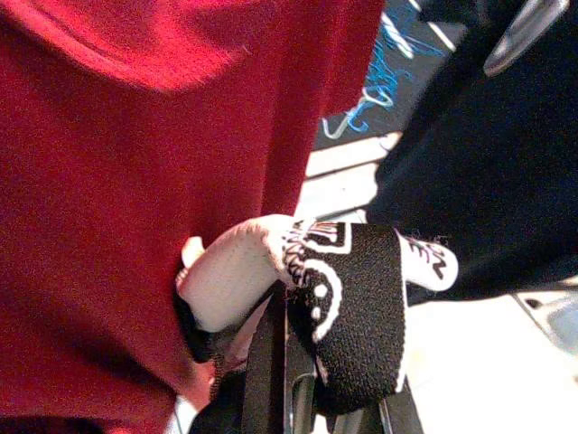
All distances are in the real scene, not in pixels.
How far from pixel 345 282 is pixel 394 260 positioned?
1.2cm

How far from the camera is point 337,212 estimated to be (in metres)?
0.86

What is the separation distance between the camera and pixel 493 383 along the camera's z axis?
0.88 m

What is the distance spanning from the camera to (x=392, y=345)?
0.07 metres

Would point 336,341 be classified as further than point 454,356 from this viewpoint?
No

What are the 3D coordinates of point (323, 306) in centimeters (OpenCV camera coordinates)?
(0.6, 1.7, 6.7)

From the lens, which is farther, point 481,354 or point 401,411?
point 481,354

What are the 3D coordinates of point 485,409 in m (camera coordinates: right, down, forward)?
(0.452, 0.452, 0.853)

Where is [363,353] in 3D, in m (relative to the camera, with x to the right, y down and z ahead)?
(0.012, 0.024, 0.064)

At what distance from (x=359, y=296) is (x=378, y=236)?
1.5cm

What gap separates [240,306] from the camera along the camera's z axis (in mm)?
132

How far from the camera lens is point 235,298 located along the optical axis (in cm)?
12.9

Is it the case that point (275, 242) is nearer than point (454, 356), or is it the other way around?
point (275, 242)

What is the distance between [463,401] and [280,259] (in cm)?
97.1

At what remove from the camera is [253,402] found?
0.226ft

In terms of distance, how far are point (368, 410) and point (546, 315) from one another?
114.3cm

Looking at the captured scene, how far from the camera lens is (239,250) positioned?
11.0 cm

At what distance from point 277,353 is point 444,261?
1.80 inches

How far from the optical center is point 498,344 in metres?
0.92

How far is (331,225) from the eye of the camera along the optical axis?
0.267 ft

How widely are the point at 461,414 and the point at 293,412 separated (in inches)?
37.70
